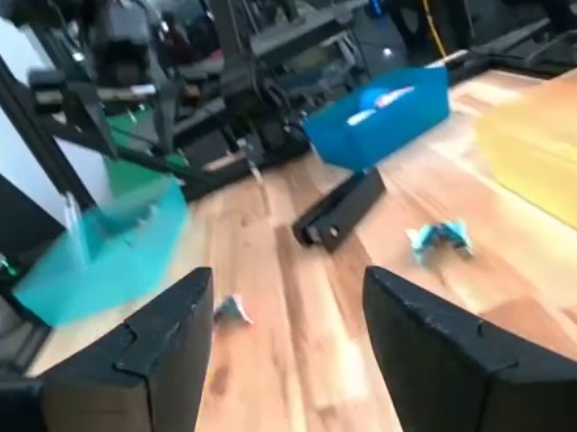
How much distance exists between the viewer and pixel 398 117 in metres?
0.573

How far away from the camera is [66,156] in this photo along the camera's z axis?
0.701 metres

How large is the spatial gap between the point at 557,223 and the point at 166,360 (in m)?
0.366

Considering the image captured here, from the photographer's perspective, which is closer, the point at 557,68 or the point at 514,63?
the point at 557,68

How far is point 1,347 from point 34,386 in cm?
328.8

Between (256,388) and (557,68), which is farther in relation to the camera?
(557,68)

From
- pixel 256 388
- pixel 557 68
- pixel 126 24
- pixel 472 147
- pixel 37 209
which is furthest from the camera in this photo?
pixel 37 209

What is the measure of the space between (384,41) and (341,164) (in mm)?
2754

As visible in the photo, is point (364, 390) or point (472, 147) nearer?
point (364, 390)

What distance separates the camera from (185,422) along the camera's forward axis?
79mm

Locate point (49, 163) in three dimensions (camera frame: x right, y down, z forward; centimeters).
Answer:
(-40.3, -8.8, 68.1)

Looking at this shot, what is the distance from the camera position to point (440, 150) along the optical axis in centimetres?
54.0

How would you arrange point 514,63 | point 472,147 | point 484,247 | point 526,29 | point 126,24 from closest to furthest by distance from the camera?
1. point 484,247
2. point 126,24
3. point 472,147
4. point 514,63
5. point 526,29

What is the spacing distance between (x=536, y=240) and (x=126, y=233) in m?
0.632

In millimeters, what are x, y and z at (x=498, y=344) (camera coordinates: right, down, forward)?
(33, 20, 69)

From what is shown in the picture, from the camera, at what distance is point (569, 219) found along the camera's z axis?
33.8cm

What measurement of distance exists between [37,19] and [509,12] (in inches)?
129.60

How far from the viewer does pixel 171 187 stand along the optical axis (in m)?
0.677

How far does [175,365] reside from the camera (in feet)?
0.231

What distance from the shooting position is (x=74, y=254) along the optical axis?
2.142ft

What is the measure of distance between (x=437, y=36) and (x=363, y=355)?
2818 mm

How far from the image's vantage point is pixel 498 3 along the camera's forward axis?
2913 mm

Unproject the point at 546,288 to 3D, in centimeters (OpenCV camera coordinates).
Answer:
(17.3, 4.9, 30.1)
